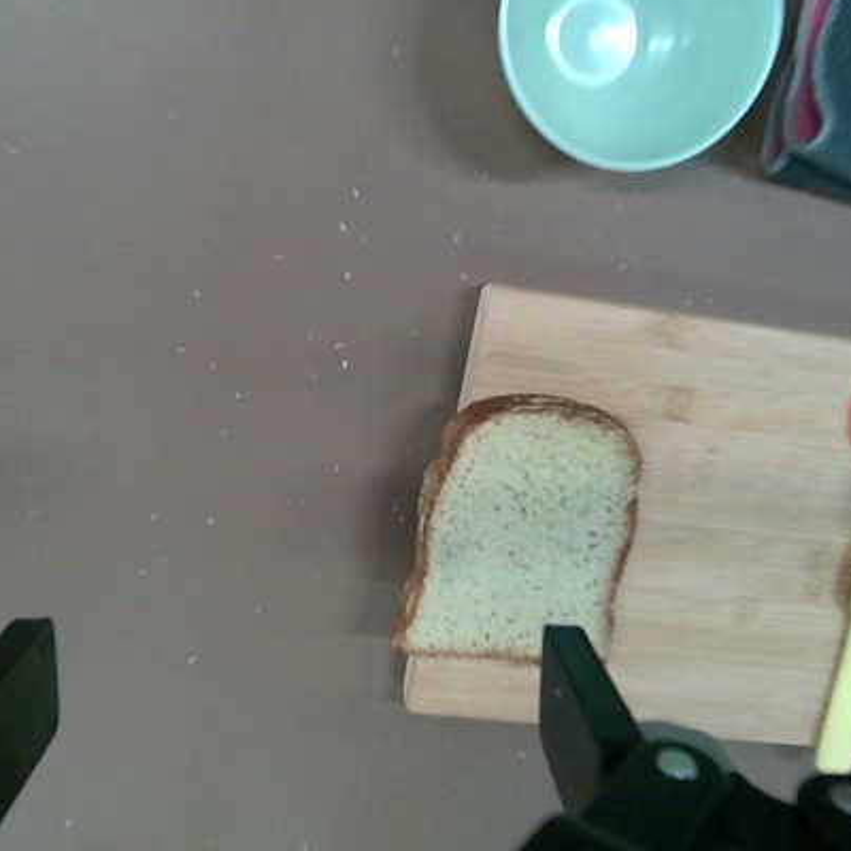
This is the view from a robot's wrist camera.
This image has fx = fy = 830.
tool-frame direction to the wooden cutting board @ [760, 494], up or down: Down.
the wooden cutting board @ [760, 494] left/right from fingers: Right 0.228 metres.
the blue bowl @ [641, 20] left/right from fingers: Right 0.142 metres.
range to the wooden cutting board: 0.439 metres.
